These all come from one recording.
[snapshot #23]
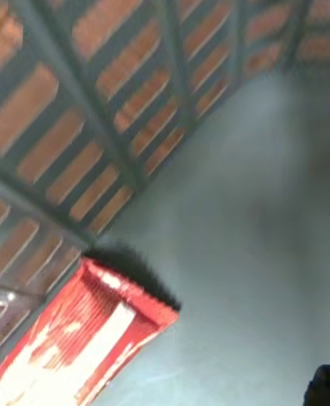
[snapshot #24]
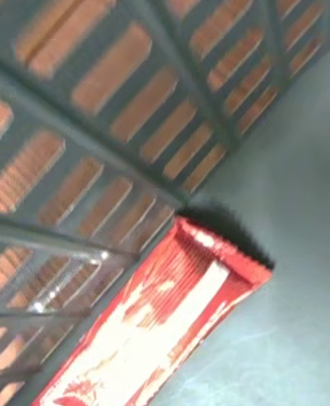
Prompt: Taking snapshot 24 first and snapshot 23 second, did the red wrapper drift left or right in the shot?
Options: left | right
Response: left

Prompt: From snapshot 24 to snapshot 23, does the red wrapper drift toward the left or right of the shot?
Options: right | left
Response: left

